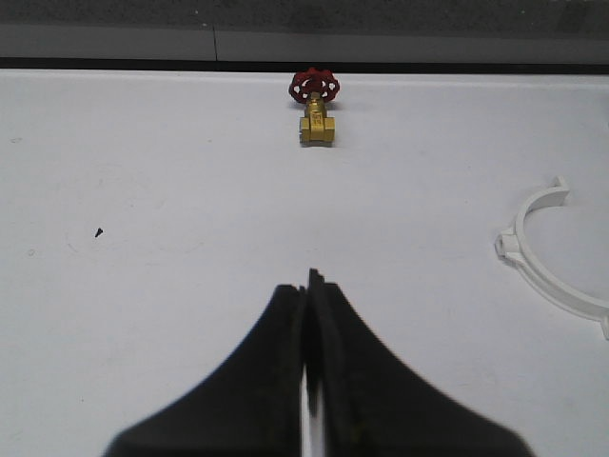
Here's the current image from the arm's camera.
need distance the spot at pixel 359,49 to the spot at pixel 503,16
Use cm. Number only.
15.3
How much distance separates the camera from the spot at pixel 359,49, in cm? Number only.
53.3
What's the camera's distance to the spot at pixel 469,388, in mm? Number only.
319
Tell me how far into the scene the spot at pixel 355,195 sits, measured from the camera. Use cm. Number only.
42.7
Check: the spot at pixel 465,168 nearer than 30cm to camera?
No
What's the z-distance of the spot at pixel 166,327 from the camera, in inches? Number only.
13.3
